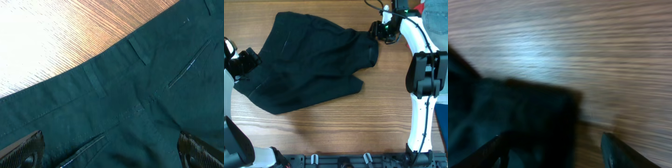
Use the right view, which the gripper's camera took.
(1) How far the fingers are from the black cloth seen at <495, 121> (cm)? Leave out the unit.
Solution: 6.3
